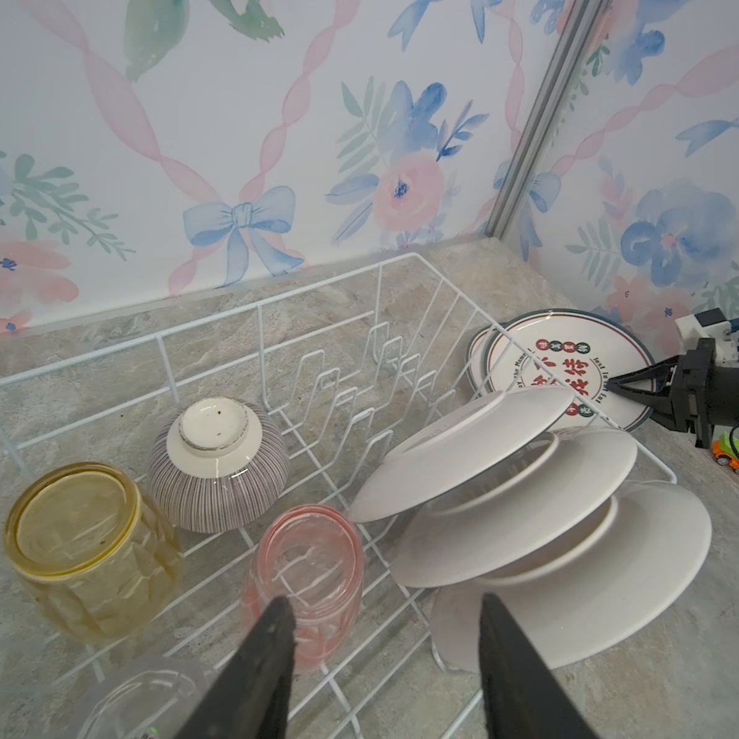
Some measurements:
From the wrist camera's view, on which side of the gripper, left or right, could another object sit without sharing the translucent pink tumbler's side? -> Right.
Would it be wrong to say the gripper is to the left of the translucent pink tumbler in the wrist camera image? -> Yes.
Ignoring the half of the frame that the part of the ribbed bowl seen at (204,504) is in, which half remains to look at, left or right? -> Right.
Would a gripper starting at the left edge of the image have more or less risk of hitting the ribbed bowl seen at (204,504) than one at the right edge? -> More.
